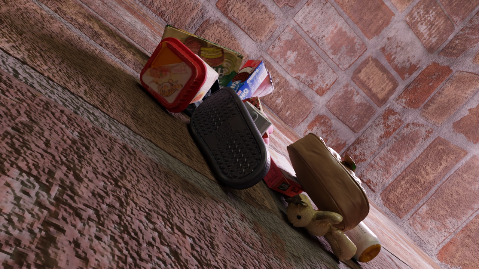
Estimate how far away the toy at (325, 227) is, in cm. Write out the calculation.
Edge pixels: (287, 199), (356, 251)
Real size parallel to the image plane ≈ 15.6 cm
Size in the image = √((356 - 287)² + (251 - 199)²) = 86 px
Focal length ≈ 340 px
Depth = focal length · real size / size in the image = 340 · 15.6 / 86 = 61.7 cm
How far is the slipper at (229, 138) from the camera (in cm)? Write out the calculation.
Edge pixels: (205, 99), (255, 184)
Real size parallel to the image plane ≈ 17.7 cm
Size in the image = √((255 - 205)² + (184 - 99)²) = 99 px
Depth = focal length · real size / size in the image = 340 · 17.7 / 99 = 60.8 cm
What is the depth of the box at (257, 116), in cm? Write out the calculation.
Edge pixels: (246, 99), (268, 141)
Real size parallel to the image plane ≈ 12.9 cm
Size in the image = √((268 - 246)² + (141 - 99)²) = 47 px
Depth = focal length · real size / size in the image = 340 · 12.9 / 47 = 93.3 cm
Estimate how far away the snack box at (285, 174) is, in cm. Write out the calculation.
Edge pixels: (267, 147), (292, 196)
Real size parallel to the image plane ≈ 12.5 cm
Size in the image = √((292 - 267)² + (196 - 147)²) = 55 px
Depth = focal length · real size / size in the image = 340 · 12.5 / 55 = 77.3 cm
